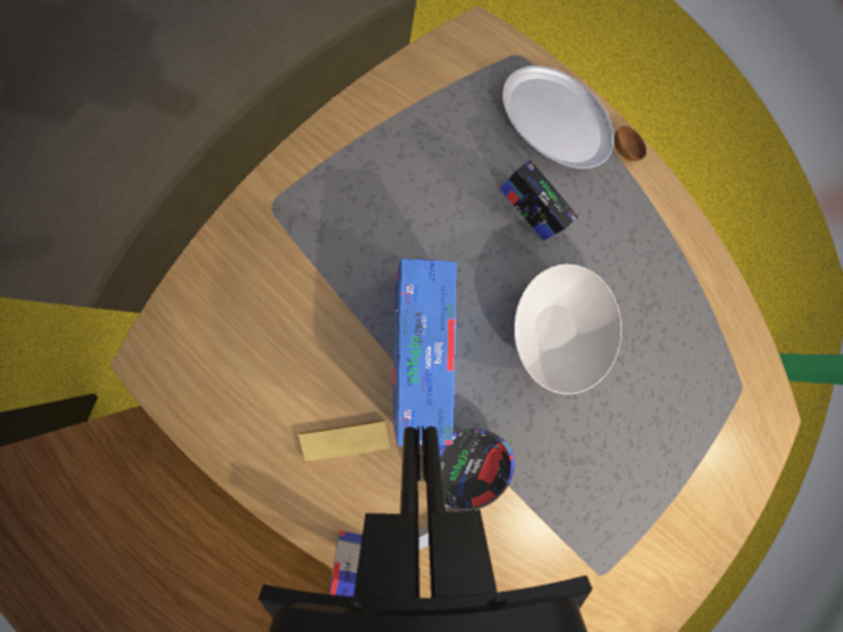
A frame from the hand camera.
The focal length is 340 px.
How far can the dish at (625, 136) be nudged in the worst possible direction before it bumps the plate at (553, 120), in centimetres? 1.0 centimetres
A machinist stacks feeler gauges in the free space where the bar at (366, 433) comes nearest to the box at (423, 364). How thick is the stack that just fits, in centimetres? 0.7 centimetres
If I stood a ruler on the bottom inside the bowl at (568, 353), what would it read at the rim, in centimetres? 3.7 centimetres
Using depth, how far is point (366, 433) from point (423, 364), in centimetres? 11.2 centimetres
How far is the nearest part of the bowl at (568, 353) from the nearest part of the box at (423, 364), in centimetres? 6.7 centimetres
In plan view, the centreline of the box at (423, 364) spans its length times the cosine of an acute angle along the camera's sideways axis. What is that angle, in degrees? 89°
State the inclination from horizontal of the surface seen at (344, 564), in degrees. 90°
